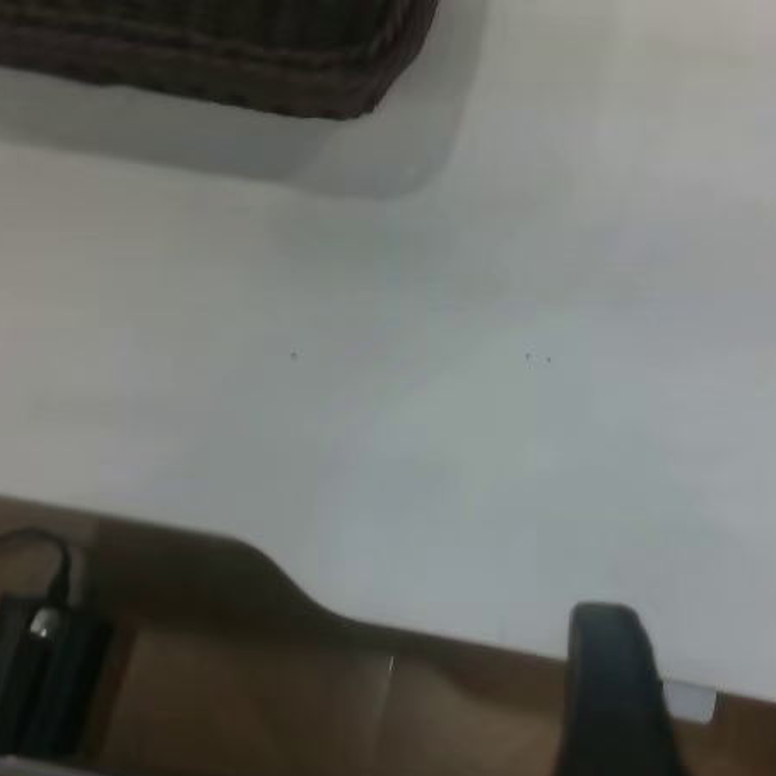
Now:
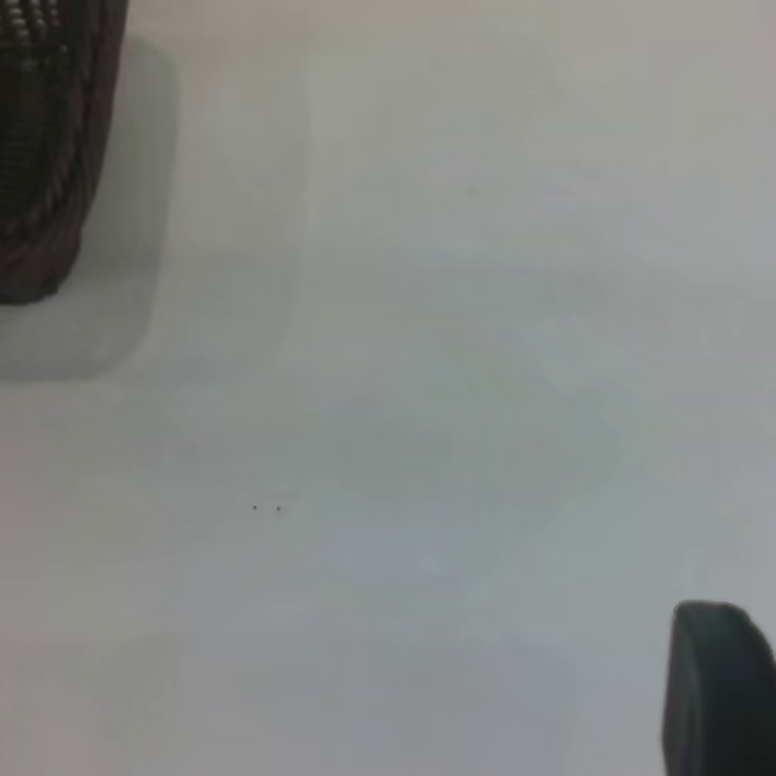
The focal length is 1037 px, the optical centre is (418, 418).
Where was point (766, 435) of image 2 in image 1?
out of view
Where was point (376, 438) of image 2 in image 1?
[659, 299]
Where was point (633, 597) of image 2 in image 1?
out of view
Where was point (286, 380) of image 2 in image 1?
[578, 228]
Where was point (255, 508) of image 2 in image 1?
[532, 351]
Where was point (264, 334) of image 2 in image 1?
[563, 178]
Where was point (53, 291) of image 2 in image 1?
[372, 112]
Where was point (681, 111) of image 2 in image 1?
out of view
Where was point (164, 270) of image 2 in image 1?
[476, 101]
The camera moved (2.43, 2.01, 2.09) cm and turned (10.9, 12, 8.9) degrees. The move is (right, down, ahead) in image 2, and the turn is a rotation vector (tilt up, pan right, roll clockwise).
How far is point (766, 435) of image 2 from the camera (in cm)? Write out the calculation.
Match in image 1: out of view, so can't triangulate
Estimated depth ≈ 46.7 cm
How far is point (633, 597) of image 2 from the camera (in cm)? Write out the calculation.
Match in image 1: out of view, so can't triangulate
Estimated depth ≈ 43.1 cm
